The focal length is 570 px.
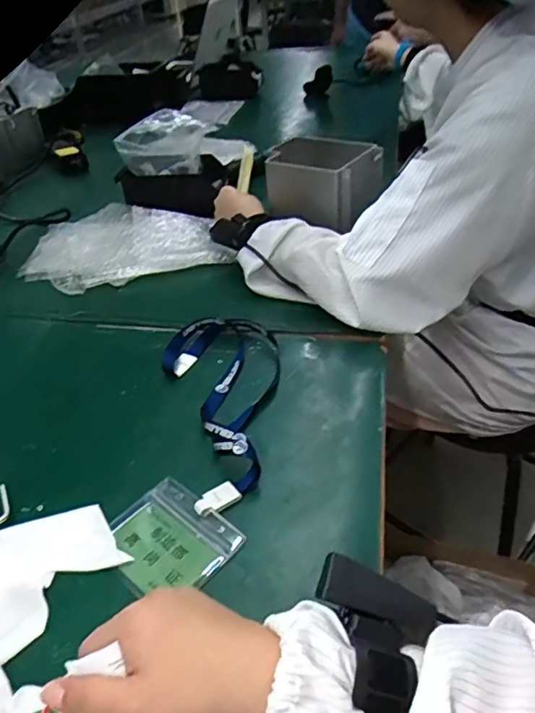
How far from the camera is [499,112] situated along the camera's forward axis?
21.54 inches

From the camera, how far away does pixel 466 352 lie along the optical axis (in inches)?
31.87

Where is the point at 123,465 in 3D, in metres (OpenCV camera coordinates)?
(-0.131, 0.099, 0.516)

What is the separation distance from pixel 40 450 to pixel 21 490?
48mm

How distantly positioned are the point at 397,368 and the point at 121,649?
1.995ft

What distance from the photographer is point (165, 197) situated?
2.916ft

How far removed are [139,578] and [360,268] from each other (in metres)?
0.39

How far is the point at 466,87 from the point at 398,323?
0.890 ft

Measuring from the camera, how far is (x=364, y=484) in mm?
475

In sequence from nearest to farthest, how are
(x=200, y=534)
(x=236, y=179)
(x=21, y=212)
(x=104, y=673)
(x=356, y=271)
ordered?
(x=104, y=673)
(x=200, y=534)
(x=356, y=271)
(x=236, y=179)
(x=21, y=212)

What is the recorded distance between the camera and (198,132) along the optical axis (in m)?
0.87

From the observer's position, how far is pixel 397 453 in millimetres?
1275

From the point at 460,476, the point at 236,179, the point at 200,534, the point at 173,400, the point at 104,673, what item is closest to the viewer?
the point at 104,673

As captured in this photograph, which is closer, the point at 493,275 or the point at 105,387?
the point at 105,387

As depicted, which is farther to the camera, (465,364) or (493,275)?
(465,364)

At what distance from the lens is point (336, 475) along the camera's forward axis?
1.578 ft

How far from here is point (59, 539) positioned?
0.45 m

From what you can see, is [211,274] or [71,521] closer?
[71,521]

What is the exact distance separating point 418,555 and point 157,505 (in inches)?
24.32

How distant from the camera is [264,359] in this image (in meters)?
0.62

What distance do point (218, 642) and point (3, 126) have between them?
3.529 feet

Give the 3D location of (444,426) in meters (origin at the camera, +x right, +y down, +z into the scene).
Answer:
(0.269, 0.106, 0.861)

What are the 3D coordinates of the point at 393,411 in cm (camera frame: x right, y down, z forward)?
(19.9, 8.6, 89.5)
